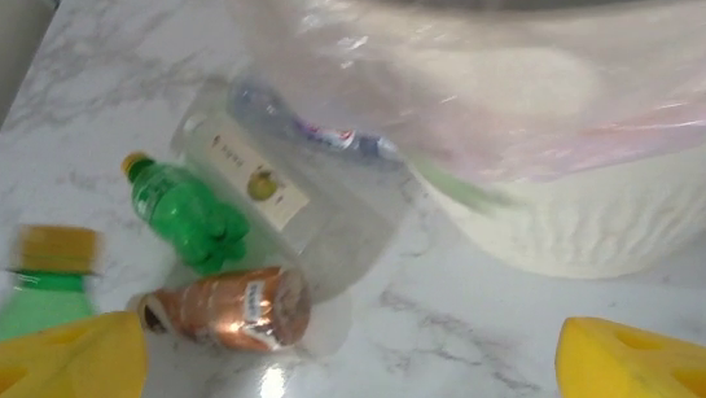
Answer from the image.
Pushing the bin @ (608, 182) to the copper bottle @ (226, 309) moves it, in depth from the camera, farther
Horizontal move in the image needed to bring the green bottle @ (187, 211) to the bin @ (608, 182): right.
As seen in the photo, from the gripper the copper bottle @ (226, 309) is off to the left.
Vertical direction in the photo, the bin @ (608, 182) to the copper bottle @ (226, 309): down.
